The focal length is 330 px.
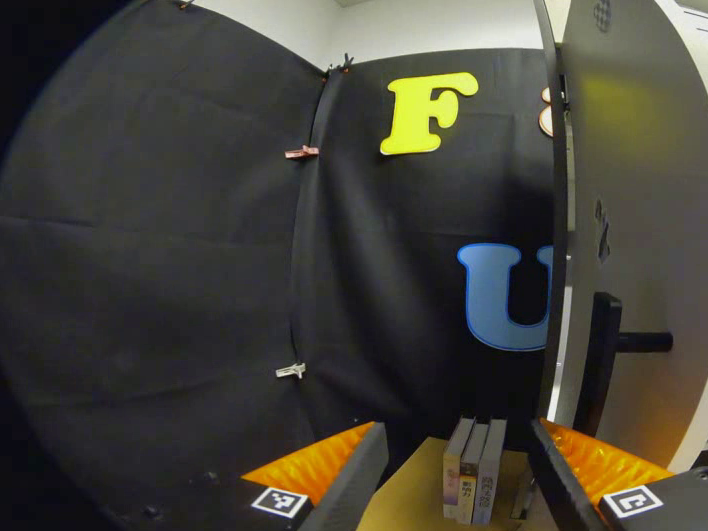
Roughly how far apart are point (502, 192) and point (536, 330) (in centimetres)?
43.8

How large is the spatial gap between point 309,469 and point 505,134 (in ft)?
3.027

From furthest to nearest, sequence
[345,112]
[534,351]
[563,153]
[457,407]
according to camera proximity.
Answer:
1. [345,112]
2. [457,407]
3. [534,351]
4. [563,153]

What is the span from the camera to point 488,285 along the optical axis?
79.3 cm

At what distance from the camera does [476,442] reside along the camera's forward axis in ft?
1.616

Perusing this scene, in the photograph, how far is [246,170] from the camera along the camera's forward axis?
0.817m

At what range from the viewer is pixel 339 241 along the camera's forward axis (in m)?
0.978

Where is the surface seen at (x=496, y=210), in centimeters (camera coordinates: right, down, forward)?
(36.7, -17.0, 76.9)

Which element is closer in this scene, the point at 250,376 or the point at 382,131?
the point at 250,376

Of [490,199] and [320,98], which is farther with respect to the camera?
[320,98]

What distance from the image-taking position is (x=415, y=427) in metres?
0.914

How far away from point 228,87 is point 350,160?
48.2cm

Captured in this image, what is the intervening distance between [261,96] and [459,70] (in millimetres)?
618

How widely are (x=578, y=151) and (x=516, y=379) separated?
2.495 feet

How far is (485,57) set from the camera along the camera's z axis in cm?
76.7

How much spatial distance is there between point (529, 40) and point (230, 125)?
0.963m

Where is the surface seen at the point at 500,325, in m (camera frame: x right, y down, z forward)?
(0.388, 0.187, 0.781)

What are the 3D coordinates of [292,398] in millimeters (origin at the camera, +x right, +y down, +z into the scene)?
(-221, 455, 916)

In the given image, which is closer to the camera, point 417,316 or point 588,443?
point 588,443

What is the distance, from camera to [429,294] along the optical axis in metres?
0.875

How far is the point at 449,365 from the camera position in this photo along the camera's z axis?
33.75 inches

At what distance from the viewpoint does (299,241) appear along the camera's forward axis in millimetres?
987

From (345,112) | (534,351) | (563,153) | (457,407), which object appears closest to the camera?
(563,153)
